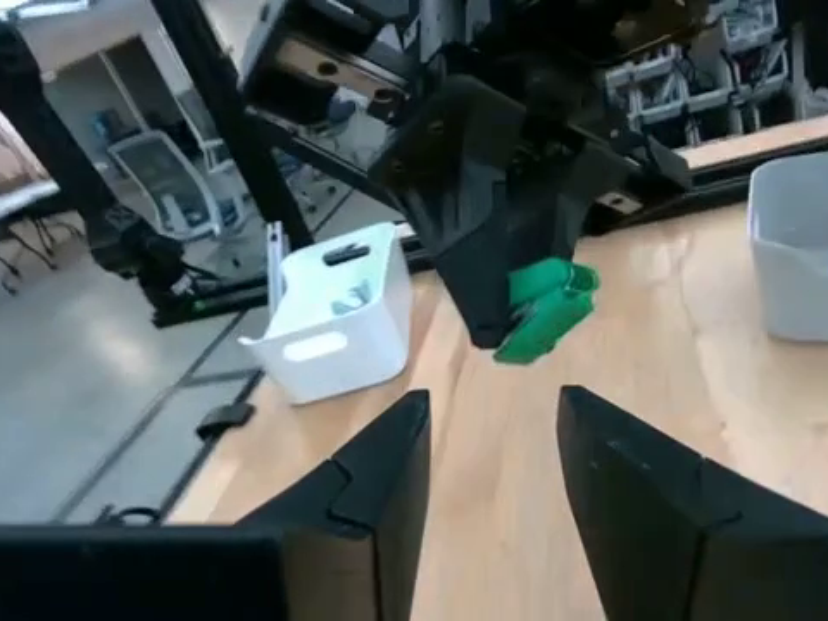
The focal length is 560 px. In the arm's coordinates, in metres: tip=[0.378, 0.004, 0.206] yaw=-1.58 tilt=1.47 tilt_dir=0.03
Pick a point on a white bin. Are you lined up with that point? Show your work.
White bin: at (825, 195)
Where the gripper would land if lowered straight down: below the picture
Gap right in the picture ≈ 0.256 m
Gap up in the picture ≈ 0.335 m
Picture right, in the arm's axes = (cos(yaw), sin(yaw)) = (cos(-1.58), sin(-1.58)) = (-0.009, -1.000)
Picture up, in the arm's axes = (-sin(yaw), cos(yaw)) = (1.000, -0.009)
Move = gap right * picture right + gap up * picture up = 0.256 * (-0.009, -1.000) + 0.335 * (1.000, -0.009) = (0.333, -0.259) m
Goal = tip + move = (0.378, 0.004) + (0.333, -0.259) = (0.711, -0.255) m
Length of the move = sqrt(0.333^2 + (-0.259)^2) = 0.422 m
Lined up (within 0.02 m)? 0.422 >= 0.02, so no
